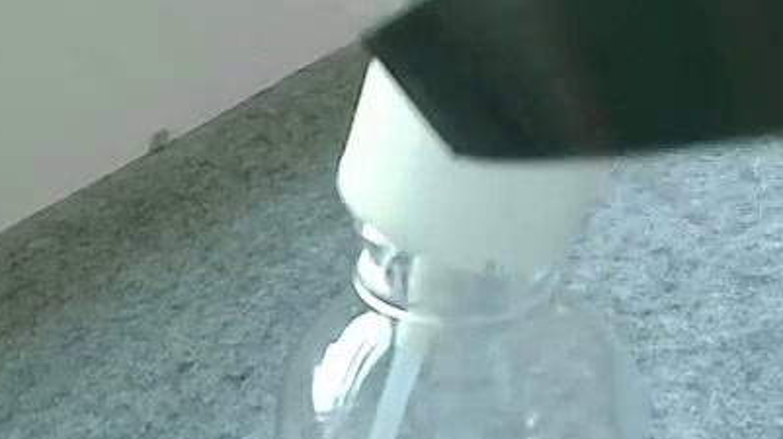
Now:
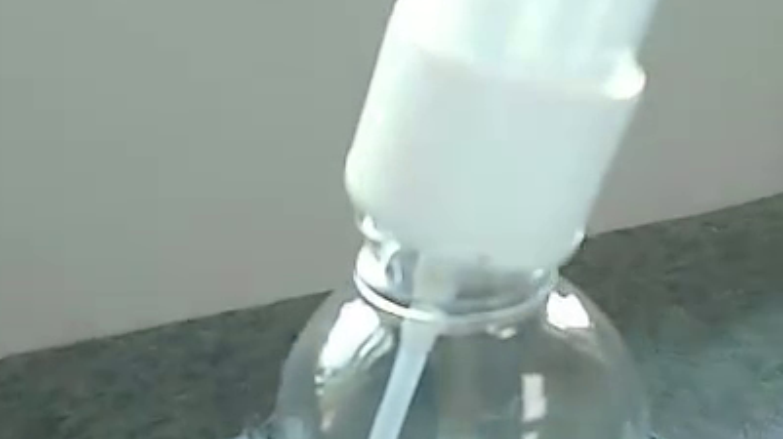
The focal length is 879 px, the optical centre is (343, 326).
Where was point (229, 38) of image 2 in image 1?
out of view
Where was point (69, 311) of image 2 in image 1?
out of view
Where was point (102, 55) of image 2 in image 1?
out of view
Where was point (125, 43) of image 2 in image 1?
out of view
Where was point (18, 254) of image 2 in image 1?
out of view
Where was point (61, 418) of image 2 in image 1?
out of view
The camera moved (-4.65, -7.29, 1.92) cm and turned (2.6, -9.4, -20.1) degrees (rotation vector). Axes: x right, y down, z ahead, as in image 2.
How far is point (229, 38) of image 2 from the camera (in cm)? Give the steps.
In image 1: out of view, so can't triangulate
Depth ≈ 38.6 cm
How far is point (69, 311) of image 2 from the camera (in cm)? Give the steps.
In image 1: out of view, so can't triangulate
Depth ≈ 42.8 cm
